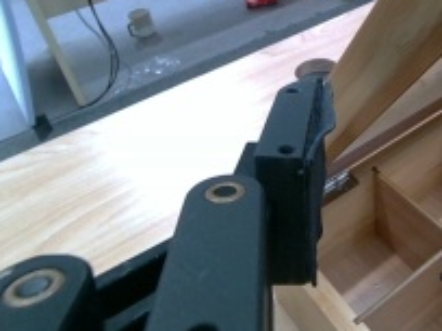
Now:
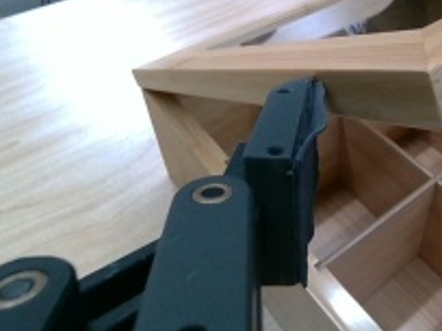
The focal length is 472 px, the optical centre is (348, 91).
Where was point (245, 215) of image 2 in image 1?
on the gripper
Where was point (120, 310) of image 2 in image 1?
on the gripper
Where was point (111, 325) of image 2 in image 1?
on the gripper
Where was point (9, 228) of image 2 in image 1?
out of view
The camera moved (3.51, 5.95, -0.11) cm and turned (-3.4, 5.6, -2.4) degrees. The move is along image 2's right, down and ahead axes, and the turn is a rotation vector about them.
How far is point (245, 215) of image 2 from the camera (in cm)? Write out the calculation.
Same point in image 1: it moves with the camera, so can't triangulate
Depth by eye ≈ 6.4 cm
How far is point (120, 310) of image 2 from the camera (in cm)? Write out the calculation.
Same point in image 1: it moves with the camera, so can't triangulate
Depth by eye ≈ 6.2 cm
